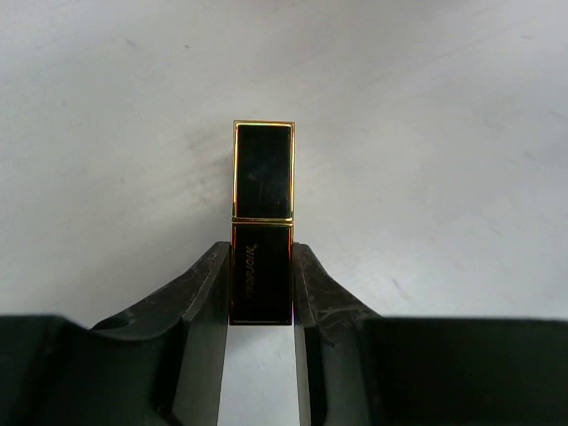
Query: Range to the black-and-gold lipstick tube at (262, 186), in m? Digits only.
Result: 0.137
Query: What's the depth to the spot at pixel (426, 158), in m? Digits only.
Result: 0.212
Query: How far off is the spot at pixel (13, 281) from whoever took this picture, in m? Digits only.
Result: 0.174
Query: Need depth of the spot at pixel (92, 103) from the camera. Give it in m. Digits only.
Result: 0.183
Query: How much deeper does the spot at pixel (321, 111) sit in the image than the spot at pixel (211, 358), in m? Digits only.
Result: 0.102
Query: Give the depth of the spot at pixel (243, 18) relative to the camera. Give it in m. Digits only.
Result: 0.197
